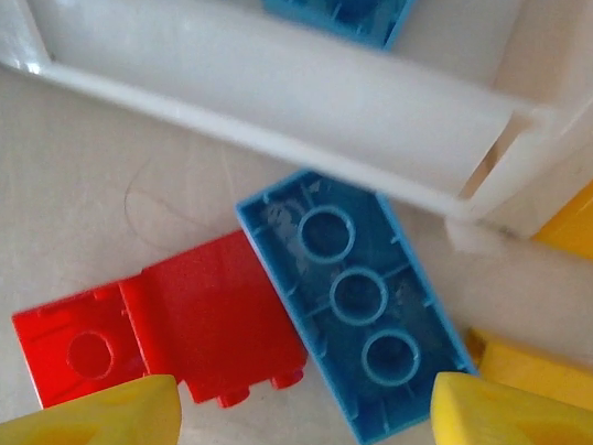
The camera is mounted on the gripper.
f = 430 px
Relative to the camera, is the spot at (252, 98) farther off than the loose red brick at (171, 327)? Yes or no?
No
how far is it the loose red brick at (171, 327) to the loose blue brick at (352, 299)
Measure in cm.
Best guess: 4.7 cm.
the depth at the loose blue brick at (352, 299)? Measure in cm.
It's 10.5 cm away.
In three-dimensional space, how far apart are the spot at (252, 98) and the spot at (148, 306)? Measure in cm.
Roughly 5.9 cm.
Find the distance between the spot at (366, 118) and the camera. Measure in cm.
Roughly 7.9 cm from the viewpoint.
